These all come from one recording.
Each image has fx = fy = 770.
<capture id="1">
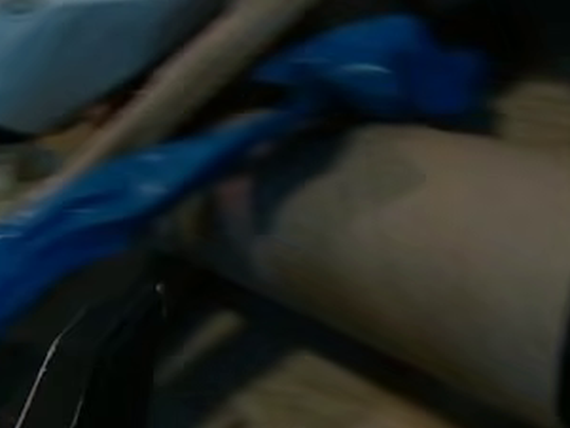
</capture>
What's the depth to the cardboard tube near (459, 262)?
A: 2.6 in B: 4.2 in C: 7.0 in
B
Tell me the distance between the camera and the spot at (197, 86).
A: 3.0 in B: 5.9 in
B
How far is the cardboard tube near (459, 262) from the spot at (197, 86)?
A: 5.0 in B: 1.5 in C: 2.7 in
C
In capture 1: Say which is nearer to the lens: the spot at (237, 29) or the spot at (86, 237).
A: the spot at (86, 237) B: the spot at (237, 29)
A
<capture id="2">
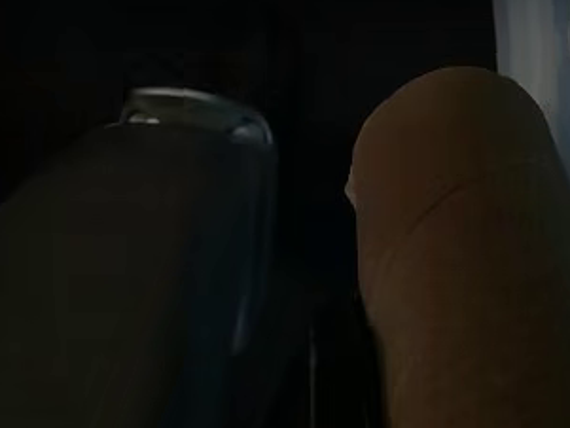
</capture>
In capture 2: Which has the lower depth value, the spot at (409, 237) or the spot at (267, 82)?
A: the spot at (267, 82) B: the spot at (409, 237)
B
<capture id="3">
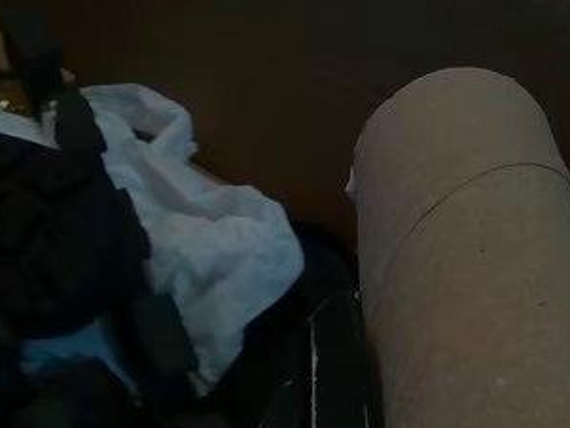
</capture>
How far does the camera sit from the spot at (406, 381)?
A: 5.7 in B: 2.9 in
B
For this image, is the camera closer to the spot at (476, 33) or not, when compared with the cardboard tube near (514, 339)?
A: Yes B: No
B
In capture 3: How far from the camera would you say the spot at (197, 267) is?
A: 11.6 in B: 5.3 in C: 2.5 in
A
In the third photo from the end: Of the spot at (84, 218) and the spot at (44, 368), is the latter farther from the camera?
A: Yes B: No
B
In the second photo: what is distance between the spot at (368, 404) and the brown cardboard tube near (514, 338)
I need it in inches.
0.6 in
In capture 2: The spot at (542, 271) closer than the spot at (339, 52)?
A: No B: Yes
B
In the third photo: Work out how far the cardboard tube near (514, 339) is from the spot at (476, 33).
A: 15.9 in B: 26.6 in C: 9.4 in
C
